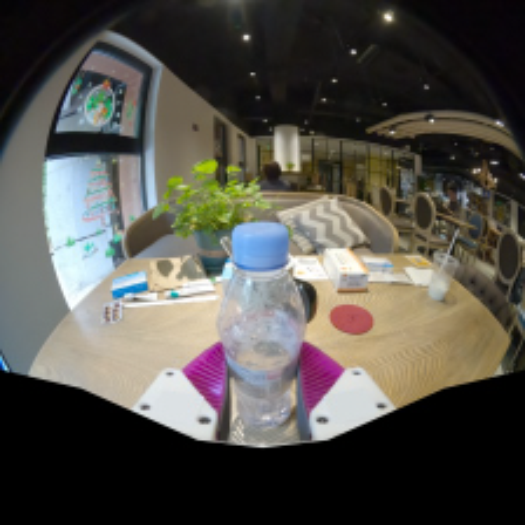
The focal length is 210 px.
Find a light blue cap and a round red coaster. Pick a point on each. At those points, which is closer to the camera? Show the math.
Light blue cap: at (261, 244), depth ≈ 8.7 cm
Round red coaster: at (350, 317), depth ≈ 35.9 cm
Compare the depths: 8.7 < 35.9
Answer: light blue cap
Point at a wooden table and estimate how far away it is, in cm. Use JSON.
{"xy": [141, 341], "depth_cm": 29.3}
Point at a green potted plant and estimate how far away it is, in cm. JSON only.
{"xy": [216, 207], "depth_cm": 47.6}
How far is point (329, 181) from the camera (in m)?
5.709
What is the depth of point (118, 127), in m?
1.017
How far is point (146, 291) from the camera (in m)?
0.443
